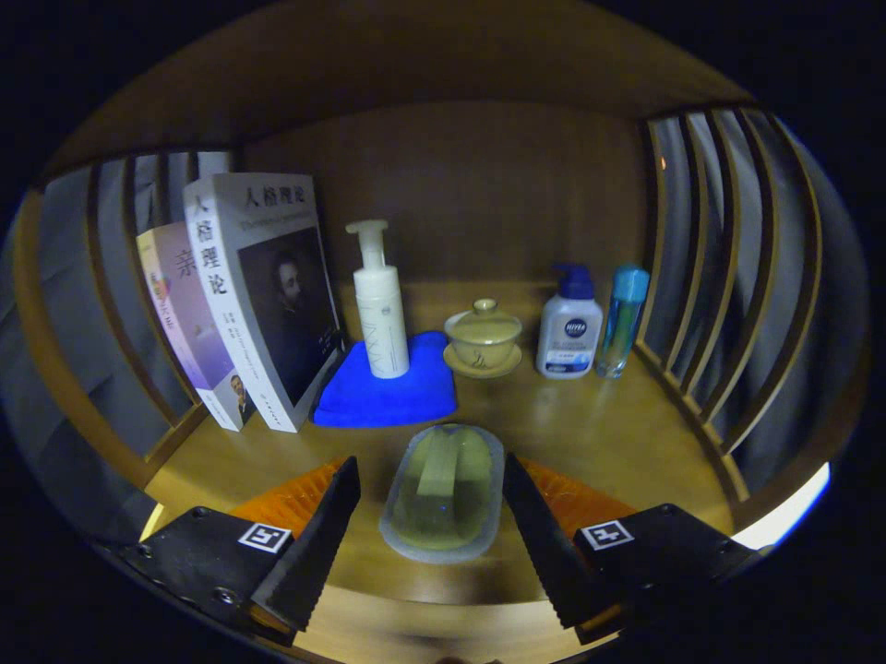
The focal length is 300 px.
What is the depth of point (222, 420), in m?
0.24
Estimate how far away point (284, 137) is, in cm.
26.3
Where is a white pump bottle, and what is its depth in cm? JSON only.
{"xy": [377, 279], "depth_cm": 26.0}
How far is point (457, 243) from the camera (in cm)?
32.6
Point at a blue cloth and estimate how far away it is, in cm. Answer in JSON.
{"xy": [368, 402], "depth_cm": 26.3}
